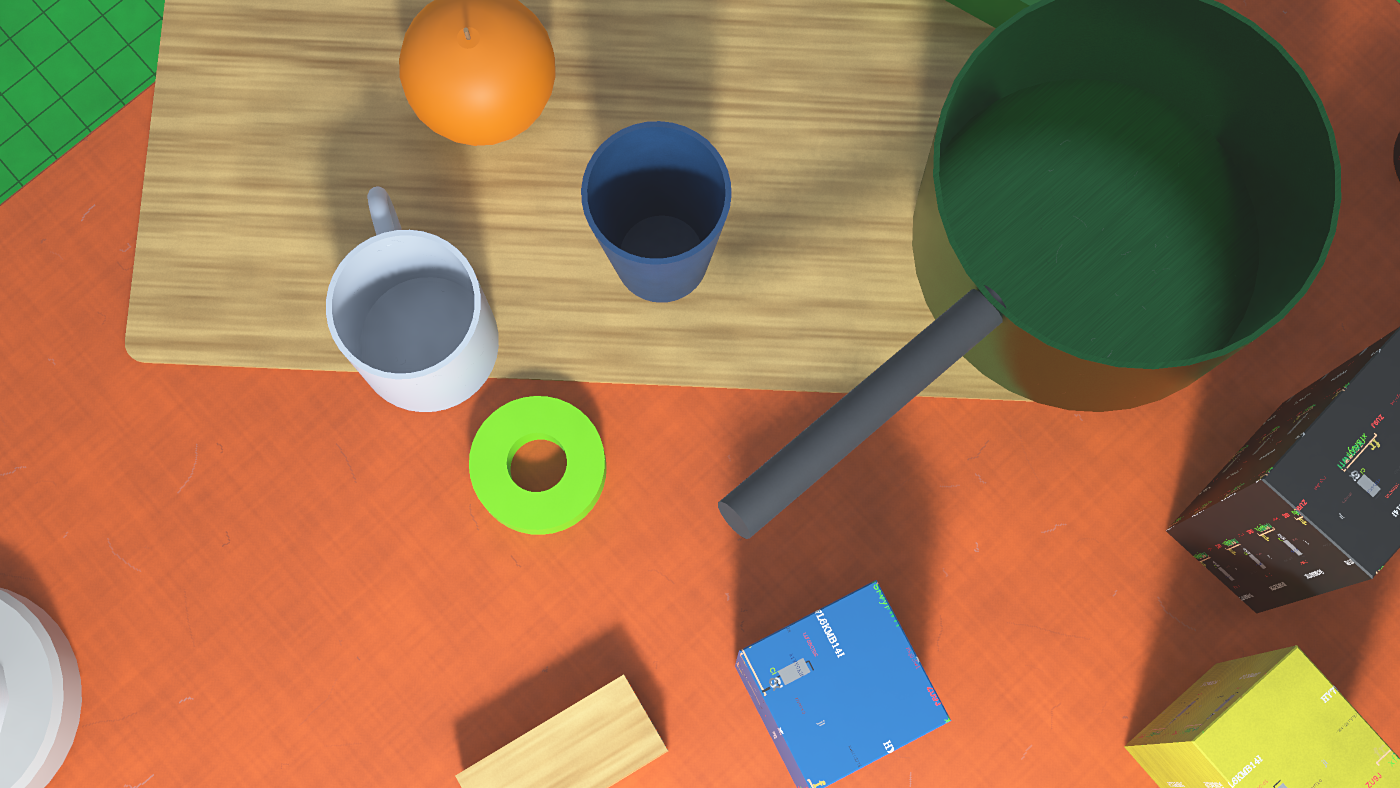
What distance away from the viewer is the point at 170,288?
3.186 feet

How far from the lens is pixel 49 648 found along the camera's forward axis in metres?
0.899

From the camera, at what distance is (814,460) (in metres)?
0.811

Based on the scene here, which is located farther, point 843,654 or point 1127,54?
point 1127,54

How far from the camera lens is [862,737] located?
80.5cm

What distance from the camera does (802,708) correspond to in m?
0.808

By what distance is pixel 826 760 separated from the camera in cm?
80.3

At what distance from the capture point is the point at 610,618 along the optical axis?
93.4 centimetres

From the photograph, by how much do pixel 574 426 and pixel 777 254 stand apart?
149mm

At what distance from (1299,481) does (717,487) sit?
12.09 inches

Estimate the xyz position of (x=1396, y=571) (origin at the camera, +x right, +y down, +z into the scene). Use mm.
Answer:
(371, 95, 938)

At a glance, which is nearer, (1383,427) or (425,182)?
(1383,427)

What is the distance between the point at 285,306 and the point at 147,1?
0.937 meters

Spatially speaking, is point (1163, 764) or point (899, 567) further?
point (899, 567)

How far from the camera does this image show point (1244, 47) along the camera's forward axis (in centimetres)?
89.7

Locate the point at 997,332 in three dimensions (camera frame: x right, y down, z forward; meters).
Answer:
(0.148, -0.031, 0.878)

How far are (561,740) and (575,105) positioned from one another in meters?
0.353

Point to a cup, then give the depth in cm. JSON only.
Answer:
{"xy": [657, 206], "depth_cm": 96.3}
